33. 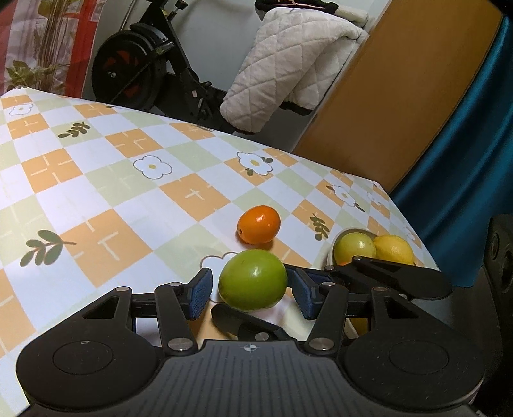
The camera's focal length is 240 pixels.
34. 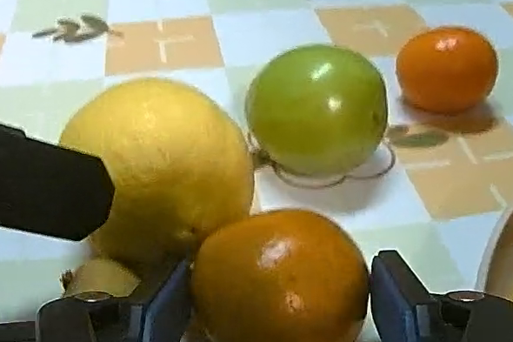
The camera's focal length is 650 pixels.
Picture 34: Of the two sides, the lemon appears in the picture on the left.
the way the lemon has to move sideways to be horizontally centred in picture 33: left.
